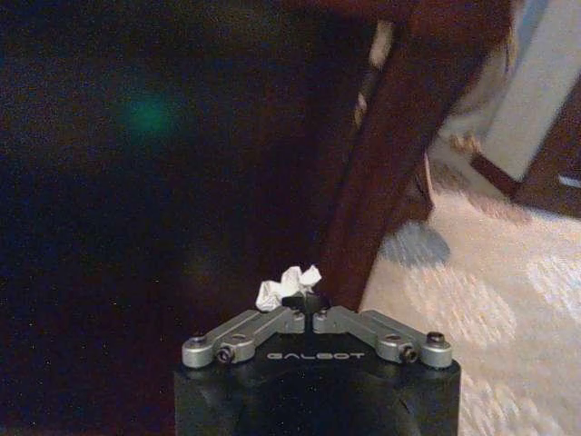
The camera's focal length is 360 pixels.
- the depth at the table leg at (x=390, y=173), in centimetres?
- ~35.6 centimetres
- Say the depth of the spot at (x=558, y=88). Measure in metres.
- ~1.654 metres
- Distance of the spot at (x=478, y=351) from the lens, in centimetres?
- ~89.8 centimetres
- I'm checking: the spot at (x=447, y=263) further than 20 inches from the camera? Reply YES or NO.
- YES
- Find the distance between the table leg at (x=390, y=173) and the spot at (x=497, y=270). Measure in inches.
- ~43.4 inches
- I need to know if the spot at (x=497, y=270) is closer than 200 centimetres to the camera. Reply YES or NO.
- YES
